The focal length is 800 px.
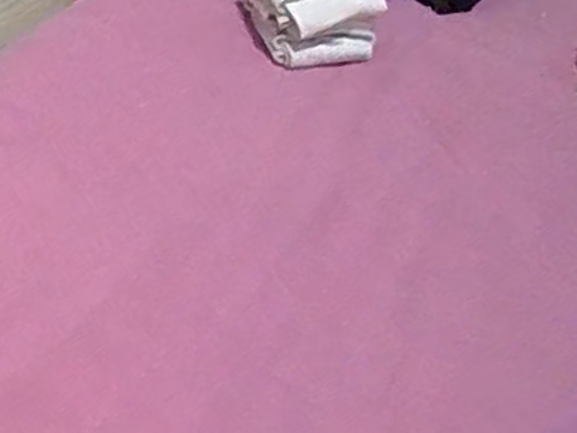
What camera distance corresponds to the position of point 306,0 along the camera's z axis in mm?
753

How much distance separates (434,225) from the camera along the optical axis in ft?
1.97

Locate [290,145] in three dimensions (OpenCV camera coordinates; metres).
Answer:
(0.001, -0.060, 0.681)

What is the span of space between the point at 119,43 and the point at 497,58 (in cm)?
41.8

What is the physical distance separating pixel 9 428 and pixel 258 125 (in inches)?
14.73

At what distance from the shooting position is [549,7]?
0.92m

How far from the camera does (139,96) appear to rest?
70.6 centimetres

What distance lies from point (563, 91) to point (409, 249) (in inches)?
12.86

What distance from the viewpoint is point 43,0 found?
6.015 feet

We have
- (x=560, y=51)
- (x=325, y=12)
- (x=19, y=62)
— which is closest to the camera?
(x=19, y=62)

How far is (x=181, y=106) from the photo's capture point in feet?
2.31

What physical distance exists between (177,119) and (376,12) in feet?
0.69

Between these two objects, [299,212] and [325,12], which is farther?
[325,12]

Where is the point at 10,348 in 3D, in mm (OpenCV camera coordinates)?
(-153, 73, 430)

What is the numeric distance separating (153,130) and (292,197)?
13.7 centimetres

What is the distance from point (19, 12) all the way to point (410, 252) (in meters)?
1.49

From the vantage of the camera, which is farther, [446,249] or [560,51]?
[560,51]

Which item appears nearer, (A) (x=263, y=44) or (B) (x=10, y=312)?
(B) (x=10, y=312)

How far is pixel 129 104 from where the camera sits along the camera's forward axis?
2.281 feet

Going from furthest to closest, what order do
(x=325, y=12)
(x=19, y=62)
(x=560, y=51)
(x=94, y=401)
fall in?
(x=560, y=51) → (x=325, y=12) → (x=19, y=62) → (x=94, y=401)

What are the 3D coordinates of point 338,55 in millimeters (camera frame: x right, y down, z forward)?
(46, -149, 763)

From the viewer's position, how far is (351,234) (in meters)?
0.59

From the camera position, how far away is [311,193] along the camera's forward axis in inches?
24.87
